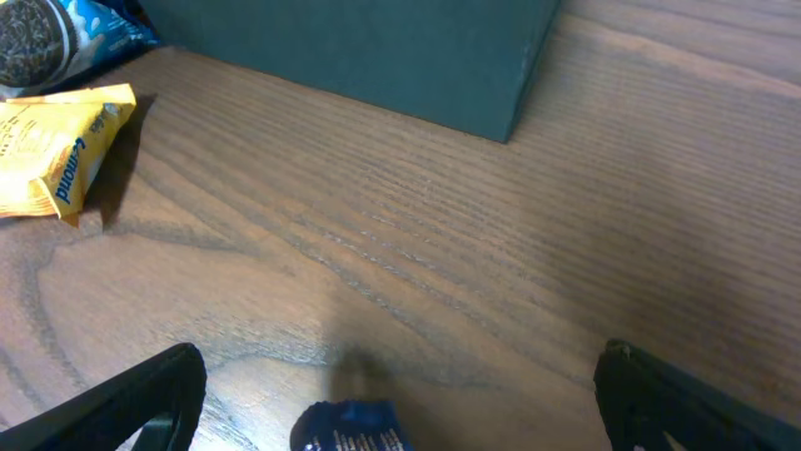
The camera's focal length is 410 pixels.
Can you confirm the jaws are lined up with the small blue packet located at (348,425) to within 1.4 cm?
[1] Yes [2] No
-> [2]
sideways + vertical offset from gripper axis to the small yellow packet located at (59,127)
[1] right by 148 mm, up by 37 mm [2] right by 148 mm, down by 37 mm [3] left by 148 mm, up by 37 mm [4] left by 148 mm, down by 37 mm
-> [3]
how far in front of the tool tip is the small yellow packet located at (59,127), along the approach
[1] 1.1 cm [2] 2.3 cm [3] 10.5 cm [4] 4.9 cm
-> [3]
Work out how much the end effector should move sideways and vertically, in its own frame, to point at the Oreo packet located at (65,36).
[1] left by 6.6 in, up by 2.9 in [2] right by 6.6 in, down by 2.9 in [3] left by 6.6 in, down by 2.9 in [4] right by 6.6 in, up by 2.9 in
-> [1]
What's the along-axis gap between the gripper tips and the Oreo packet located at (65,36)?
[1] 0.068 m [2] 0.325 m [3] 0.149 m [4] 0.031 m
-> [3]
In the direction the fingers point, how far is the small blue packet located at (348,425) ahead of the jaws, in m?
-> 0.011 m
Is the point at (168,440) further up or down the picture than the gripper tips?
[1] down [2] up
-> [1]
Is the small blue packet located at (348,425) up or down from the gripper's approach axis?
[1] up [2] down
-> [2]
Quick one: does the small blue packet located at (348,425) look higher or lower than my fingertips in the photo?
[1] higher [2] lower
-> [2]
